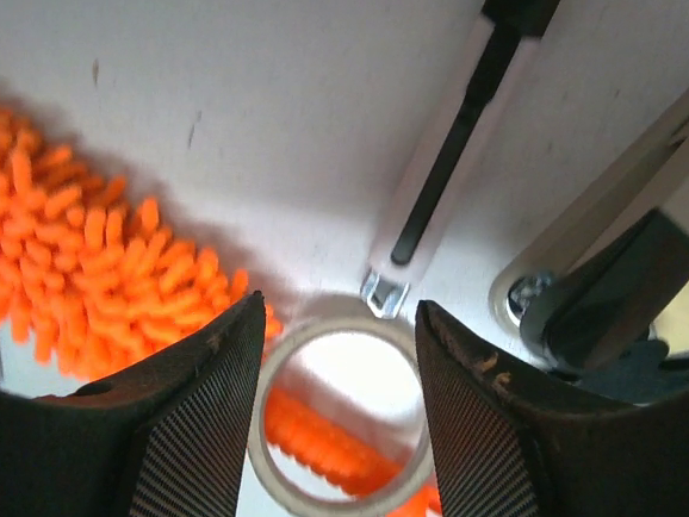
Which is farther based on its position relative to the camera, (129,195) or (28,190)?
(129,195)

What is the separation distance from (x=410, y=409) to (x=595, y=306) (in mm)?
113

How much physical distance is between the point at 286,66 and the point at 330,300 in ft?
0.372

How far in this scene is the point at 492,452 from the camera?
72 millimetres

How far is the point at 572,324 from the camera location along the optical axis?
16.4 cm

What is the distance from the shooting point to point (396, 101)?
214mm

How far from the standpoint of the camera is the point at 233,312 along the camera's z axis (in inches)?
4.96

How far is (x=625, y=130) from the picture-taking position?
0.203m

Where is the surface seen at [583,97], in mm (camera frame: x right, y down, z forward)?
(104, -70, 203)

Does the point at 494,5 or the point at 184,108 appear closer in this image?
the point at 494,5

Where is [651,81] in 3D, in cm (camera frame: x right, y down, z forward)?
(13.1, -7.5, 19.8)

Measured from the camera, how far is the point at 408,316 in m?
0.233

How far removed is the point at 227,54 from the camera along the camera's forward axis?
0.719ft

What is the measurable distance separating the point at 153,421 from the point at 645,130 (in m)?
0.223

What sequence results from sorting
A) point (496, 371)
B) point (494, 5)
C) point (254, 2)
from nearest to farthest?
point (496, 371) < point (494, 5) < point (254, 2)

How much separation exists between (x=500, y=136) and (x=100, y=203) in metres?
0.188

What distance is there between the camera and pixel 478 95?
0.197m

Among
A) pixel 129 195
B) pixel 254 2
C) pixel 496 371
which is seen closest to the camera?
pixel 496 371

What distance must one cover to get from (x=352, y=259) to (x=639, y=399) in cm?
14.9

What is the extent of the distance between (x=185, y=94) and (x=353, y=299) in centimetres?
12.8

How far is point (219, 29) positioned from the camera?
217mm

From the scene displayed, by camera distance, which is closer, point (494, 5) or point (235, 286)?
point (494, 5)

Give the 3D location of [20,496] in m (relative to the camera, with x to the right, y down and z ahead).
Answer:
(-0.030, 0.022, 0.044)
